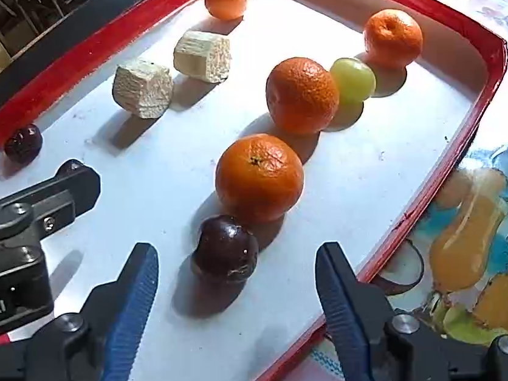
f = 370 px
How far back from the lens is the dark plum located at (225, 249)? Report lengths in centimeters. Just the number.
13.8
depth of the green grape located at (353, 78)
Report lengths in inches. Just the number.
7.1
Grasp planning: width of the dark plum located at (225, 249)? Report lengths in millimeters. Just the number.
24
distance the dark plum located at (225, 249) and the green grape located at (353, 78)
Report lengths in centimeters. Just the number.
10.7
